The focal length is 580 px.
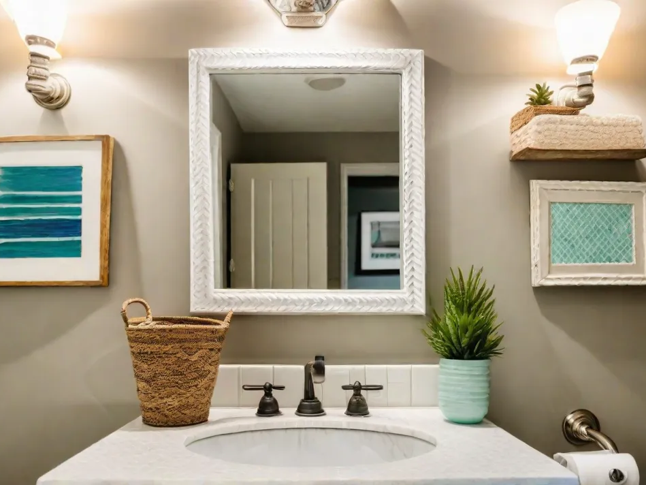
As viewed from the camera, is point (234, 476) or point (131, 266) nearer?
point (234, 476)

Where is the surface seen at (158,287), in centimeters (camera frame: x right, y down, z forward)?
(-44, 12, 154)

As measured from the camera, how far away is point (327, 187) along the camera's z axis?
1.53m

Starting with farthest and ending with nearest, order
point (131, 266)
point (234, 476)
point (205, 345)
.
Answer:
point (131, 266) → point (205, 345) → point (234, 476)

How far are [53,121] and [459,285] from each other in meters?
1.17

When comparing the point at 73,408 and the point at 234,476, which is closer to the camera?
the point at 234,476

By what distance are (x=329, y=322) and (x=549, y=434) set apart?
65 cm

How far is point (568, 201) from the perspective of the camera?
153 cm

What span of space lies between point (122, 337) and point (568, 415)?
120 centimetres

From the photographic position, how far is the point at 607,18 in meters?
1.42

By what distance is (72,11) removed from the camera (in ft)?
5.18

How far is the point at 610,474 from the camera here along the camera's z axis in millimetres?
1184

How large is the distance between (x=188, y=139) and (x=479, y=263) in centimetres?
85

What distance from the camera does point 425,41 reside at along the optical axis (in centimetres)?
157

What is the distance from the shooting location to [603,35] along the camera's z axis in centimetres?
143

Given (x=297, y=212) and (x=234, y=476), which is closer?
(x=234, y=476)

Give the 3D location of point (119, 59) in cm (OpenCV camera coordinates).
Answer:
(-56, -50, 158)

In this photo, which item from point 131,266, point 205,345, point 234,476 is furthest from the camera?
point 131,266

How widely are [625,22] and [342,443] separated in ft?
4.41

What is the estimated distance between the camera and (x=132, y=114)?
5.15 feet

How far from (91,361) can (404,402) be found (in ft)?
2.74

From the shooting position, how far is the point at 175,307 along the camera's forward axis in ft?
5.05

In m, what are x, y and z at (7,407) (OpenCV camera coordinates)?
(-0.84, 0.44, 1.53)
